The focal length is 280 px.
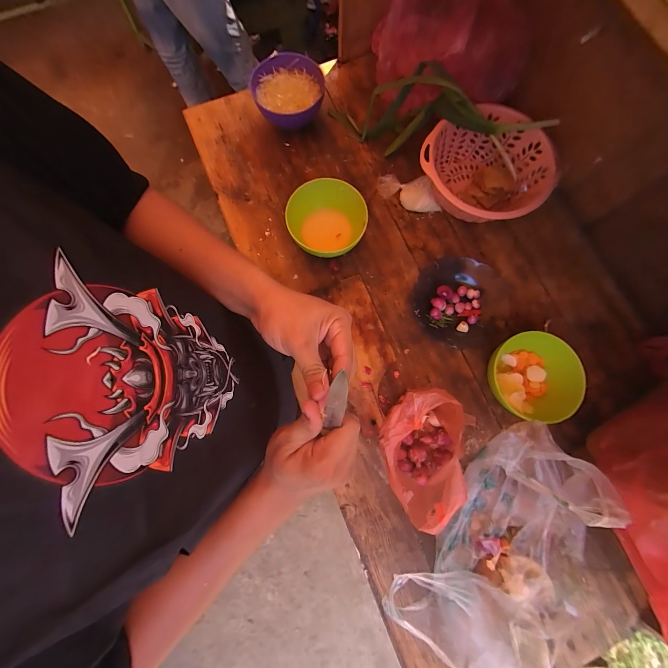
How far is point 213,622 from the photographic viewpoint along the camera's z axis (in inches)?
44.07

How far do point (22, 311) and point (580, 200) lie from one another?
83.8cm

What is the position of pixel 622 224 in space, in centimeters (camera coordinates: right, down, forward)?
(56.3, -21.5, 55.0)

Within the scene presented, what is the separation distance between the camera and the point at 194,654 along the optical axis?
111.2 cm

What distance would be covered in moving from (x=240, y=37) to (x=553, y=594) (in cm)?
169.2

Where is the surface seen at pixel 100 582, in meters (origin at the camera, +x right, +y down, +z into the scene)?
(-0.127, 0.136, 0.154)

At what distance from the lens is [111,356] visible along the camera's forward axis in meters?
0.179

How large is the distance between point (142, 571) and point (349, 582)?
1.321 m

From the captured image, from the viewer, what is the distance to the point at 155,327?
0.702ft

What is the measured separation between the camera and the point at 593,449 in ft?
1.466

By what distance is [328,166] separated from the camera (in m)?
0.631

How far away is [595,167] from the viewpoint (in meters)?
0.531

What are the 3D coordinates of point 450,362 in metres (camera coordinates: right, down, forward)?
(0.226, 0.056, 0.546)

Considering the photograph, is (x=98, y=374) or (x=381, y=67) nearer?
(x=98, y=374)

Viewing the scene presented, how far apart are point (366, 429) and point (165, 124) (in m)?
1.958

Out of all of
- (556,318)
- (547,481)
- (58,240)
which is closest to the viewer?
(58,240)

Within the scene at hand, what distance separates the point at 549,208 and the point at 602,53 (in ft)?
0.817

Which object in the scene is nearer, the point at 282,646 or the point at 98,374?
the point at 98,374

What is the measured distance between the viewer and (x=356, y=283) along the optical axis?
0.561 meters

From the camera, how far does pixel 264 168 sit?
0.628 meters

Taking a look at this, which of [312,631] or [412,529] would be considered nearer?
[412,529]

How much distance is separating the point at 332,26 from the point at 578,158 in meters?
1.976

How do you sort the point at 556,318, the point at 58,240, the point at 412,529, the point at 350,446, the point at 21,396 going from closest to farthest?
1. the point at 21,396
2. the point at 58,240
3. the point at 350,446
4. the point at 412,529
5. the point at 556,318
